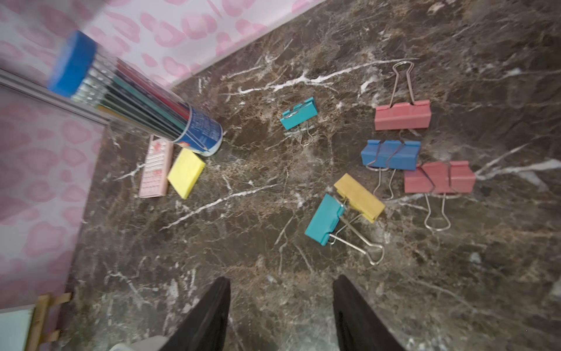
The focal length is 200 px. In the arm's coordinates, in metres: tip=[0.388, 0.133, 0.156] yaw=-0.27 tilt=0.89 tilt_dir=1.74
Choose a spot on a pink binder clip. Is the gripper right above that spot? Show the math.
Pink binder clip: at (404, 115)
Where the gripper would land: (340, 264)
Gap right in the image ≈ 0.083 m
Gap up in the image ≈ 0.142 m
Image right, in the arm's axes = (cos(yaw), sin(yaw)) = (cos(-0.27), sin(-0.27)) = (0.964, -0.267)
Image up, in the arm's axes = (-sin(yaw), cos(yaw)) = (0.267, 0.964)
Move = gap right × image right + gap up × image up = 0.083 × (0.964, -0.267) + 0.142 × (0.267, 0.964) = (0.118, 0.115) m
New position = tip + move = (0.388, 0.133) + (0.118, 0.115) = (0.506, 0.248) m
Length of the move = √(0.118² + 0.115²) = 0.165 m
Lined up (within 0.02 m)? 0.165 ≥ 0.02, so no
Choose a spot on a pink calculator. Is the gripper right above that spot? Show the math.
Pink calculator: at (160, 148)
Where the gripper would land: (340, 264)
Gap right in the image ≈ -0.364 m
Gap up in the image ≈ 0.204 m
Image right, in the arm's axes = (cos(yaw), sin(yaw)) = (cos(-0.27), sin(-0.27)) = (0.964, -0.267)
Image up, in the arm's axes = (-sin(yaw), cos(yaw)) = (0.267, 0.964)
Move = gap right × image right + gap up × image up = -0.364 × (0.964, -0.267) + 0.204 × (0.267, 0.964) = (-0.296, 0.294) m
New position = tip + move = (0.388, 0.133) + (-0.296, 0.294) = (0.092, 0.427) m
Length of the move = √((-0.296)² + 0.294²) = 0.417 m
Lined up (within 0.02 m)? 0.417 ≥ 0.02, so no
